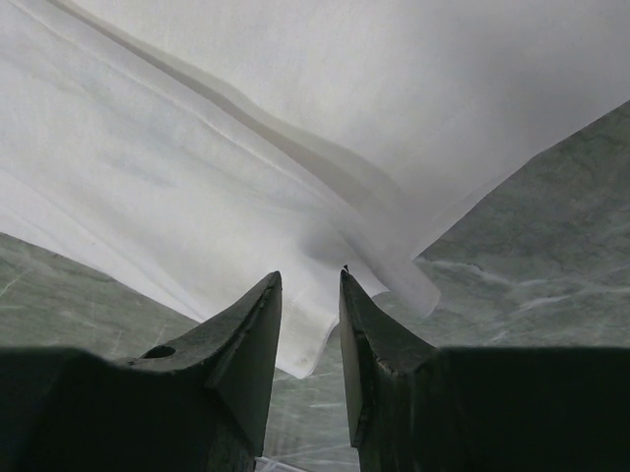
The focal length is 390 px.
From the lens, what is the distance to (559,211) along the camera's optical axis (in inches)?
5.74

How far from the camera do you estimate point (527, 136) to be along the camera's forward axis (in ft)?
0.416

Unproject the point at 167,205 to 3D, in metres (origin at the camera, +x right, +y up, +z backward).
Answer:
(-0.067, 0.013, -0.166)

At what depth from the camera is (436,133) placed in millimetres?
130

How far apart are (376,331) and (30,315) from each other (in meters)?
0.258

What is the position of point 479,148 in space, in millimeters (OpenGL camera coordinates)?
(54, 29, -132)

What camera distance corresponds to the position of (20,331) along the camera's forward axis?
26.5 centimetres

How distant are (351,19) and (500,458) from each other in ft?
0.367

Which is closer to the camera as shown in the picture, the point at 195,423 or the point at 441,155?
the point at 195,423

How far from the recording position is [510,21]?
10.5 centimetres

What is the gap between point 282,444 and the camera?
0.362 m

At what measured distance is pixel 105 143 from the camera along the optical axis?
0.485 feet

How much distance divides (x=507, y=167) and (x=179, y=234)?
0.140 m

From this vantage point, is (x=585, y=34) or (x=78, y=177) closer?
(x=585, y=34)

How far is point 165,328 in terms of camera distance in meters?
0.239

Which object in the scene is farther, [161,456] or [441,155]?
[441,155]

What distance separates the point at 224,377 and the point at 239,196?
100 millimetres

